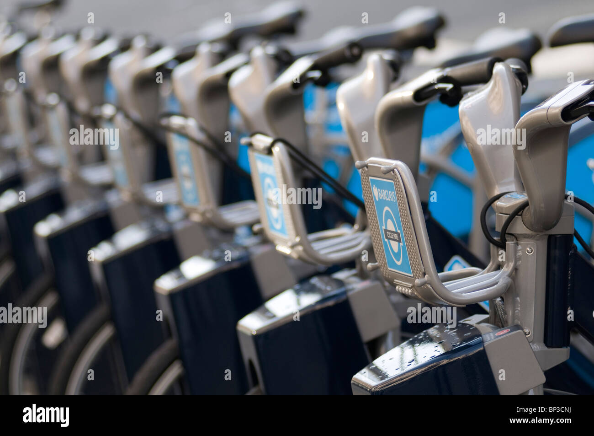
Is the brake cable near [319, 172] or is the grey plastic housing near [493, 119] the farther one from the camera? The brake cable.
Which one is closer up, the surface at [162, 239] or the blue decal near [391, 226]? The blue decal near [391, 226].
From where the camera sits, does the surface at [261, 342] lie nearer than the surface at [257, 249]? Yes.
